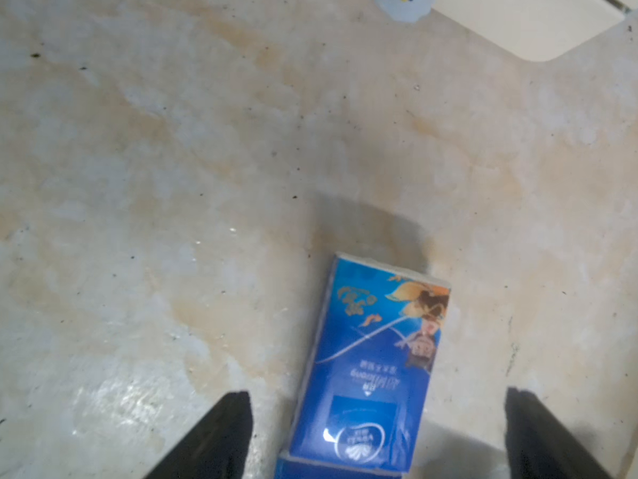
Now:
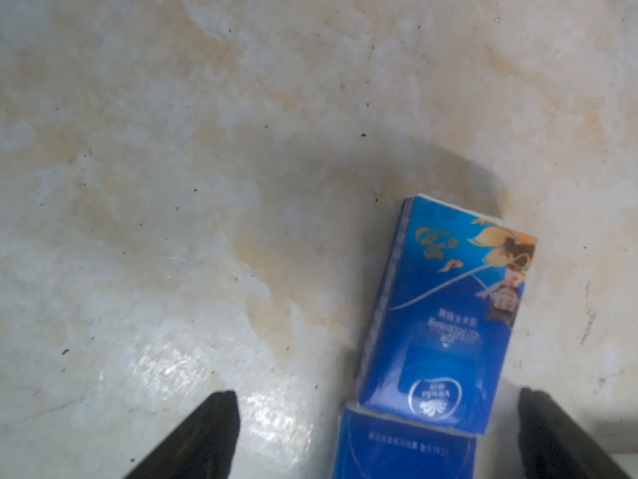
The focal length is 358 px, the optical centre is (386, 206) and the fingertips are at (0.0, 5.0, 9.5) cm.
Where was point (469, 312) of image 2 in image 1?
[389, 361]
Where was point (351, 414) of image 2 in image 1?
[283, 463]
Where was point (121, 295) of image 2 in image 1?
[59, 362]
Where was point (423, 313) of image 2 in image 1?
[346, 365]
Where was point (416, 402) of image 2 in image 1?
[342, 448]
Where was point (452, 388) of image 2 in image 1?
[375, 432]
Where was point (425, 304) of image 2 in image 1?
[348, 357]
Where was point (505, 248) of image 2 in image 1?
[420, 300]
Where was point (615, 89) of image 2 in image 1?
[527, 144]
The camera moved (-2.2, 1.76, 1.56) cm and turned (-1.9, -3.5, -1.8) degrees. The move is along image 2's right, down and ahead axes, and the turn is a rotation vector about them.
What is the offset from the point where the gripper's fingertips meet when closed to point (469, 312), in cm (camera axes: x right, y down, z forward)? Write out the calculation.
Same point in image 1: (389, 361)
Lens distortion: small
Without the rotation = (389, 361) rotated by (1.9, 3.5, 1.8) degrees = (406, 348)
Parallax in x = 406 − 469 = -63 px
Pixels from centre = 406 − 386 = 20 px
Depth = (focal length × move right − pixels from centre × move ahead) ÷ parallax = (358 × (-2.2) − 20 × 1.56) ÷ (-63) = (-787.6 − 31.2) ÷ (-63) = -818.8 ÷ (-63) = 13.0 cm
Right of the camera ≈ 3.0 cm
Down from the camera ≈ 3.6 cm
From the fingertips = (right, down, depth) − fingertips = (3.0, 3.6, 13.0) − (0.0, 5.0, 9.5) = (3.0, -1.4, 3.5) cm
Between the fingers? no
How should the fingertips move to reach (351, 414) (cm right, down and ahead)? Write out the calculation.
Same point in image 1: (283, 463)
Lens distortion: small
Without the rotation = (283, 463) rotated by (1.9, 3.5, 1.8) degrees = (301, 439)
Parallax in x = 301 − 351 = -50 px
Pixels from centre = 301 − 386 = -85 px
Depth = (focal length × move right − pixels from centre × move ahead) ÷ parallax = (358 × (-2.2) − (-85) × 1.56) ÷ (-50) = (-787.6 − (-132.6)) ÷ (-50) = -655 ÷ (-50) = 13.1 cm
Right of the camera ≈ -1.3 cm
Down from the camera ≈ 7.1 cm
From the fingertips = (right, down, depth) − fingertips = (-1.3, 7.1, 13.1) − (0.0, 5.0, 9.5) = (-1.3, 2.1, 3.6) cm
Between the fingers? no
